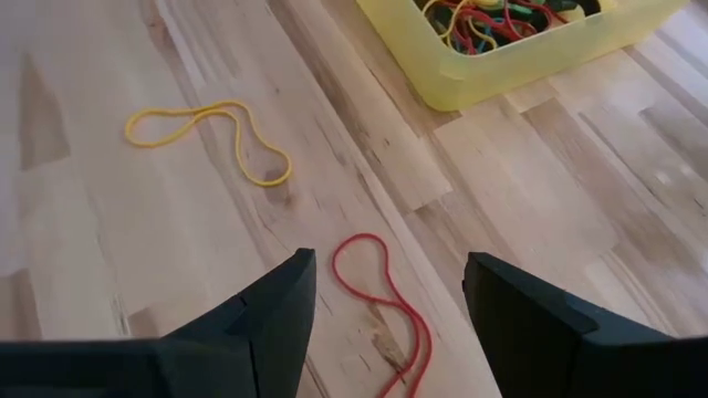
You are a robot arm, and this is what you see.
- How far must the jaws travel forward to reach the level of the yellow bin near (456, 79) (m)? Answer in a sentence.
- The yellow bin is 0.152 metres ahead.
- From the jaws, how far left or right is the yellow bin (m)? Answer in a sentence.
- It comes to 0.052 metres right.
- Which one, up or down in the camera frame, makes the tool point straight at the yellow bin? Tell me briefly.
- Looks like up.
